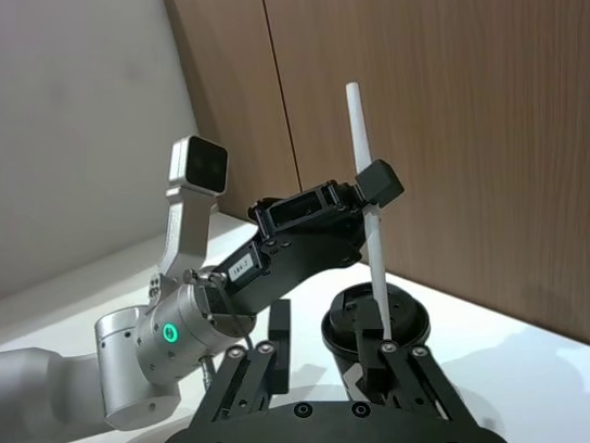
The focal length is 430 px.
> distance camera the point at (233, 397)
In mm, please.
Approximately 133 mm.
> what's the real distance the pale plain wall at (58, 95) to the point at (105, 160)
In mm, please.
Approximately 148 mm.
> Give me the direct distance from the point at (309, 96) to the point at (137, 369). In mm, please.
Approximately 431 mm.
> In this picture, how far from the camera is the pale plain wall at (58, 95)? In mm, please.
Approximately 802 mm.
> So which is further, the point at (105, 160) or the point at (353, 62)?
The point at (105, 160).
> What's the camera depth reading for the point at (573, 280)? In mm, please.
Approximately 397 mm.
